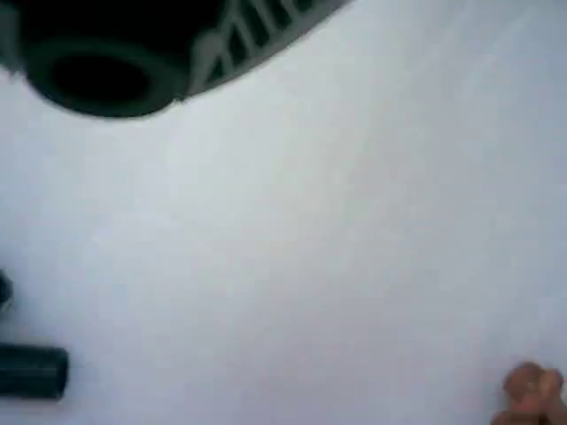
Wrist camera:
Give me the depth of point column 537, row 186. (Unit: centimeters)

33.6 cm

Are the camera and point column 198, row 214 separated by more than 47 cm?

no

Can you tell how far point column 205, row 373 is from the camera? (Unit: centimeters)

28.5 cm

